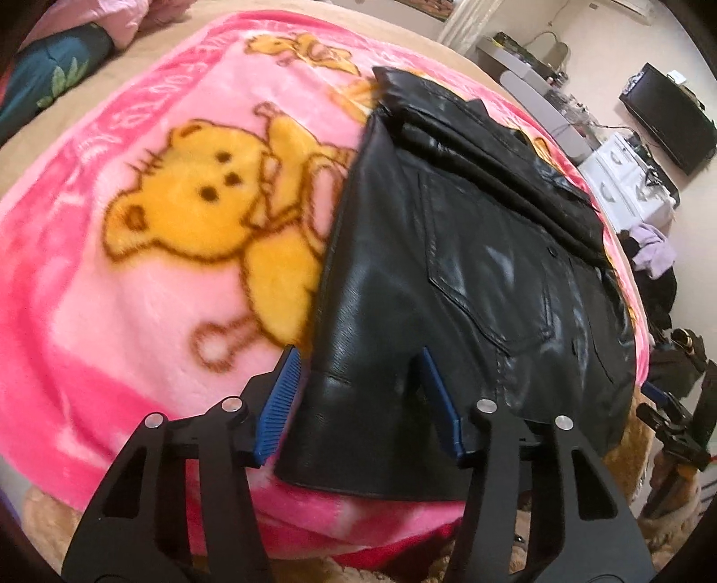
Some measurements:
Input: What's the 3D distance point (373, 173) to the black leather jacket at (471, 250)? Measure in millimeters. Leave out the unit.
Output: 86
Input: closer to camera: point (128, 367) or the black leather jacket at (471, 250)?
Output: point (128, 367)
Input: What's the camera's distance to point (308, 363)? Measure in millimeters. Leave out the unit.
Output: 119
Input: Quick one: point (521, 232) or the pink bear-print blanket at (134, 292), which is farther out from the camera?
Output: point (521, 232)
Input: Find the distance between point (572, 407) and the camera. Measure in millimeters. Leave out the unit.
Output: 158
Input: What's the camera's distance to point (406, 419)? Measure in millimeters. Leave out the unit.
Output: 101
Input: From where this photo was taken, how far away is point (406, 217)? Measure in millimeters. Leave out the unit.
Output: 168
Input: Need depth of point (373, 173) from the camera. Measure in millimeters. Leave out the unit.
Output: 171
